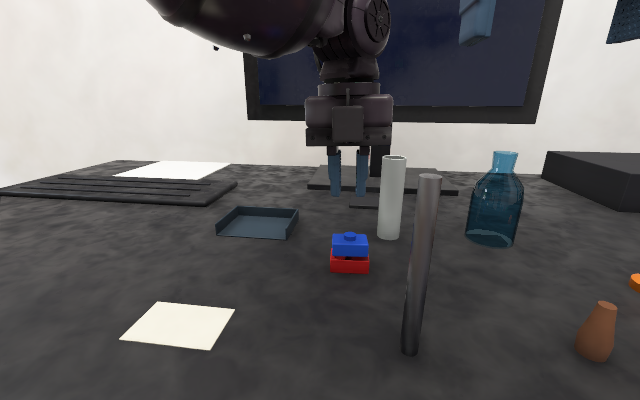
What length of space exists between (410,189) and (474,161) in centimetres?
78.0

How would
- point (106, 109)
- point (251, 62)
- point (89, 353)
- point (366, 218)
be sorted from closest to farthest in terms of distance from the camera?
point (89, 353) < point (366, 218) < point (251, 62) < point (106, 109)

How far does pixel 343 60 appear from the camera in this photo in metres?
0.312

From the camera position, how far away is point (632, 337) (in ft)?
0.920

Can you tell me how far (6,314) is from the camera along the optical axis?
30.6 centimetres

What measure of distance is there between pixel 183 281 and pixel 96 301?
3.47 inches

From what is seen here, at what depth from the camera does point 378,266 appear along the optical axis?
399mm

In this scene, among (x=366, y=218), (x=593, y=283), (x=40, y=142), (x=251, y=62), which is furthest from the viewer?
(x=40, y=142)

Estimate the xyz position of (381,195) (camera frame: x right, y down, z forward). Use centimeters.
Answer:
(9.6, -0.7, 46.3)

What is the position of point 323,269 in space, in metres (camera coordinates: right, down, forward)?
(0.005, 0.092, 0.391)

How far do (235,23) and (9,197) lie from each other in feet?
2.640

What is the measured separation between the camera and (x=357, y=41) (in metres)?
0.287

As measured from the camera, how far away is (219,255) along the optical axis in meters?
0.425

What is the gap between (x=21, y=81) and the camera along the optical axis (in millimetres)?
1489

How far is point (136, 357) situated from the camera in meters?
0.256

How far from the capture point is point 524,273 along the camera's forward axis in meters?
0.384

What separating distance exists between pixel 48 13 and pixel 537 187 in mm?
2083

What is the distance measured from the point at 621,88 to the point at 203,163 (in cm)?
160.7

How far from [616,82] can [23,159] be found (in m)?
2.839

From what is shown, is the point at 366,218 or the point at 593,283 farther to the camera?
the point at 366,218

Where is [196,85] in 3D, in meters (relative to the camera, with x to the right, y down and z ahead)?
(-0.574, -0.532, 1.374)

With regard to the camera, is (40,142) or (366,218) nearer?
(366,218)

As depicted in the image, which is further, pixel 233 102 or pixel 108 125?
pixel 108 125
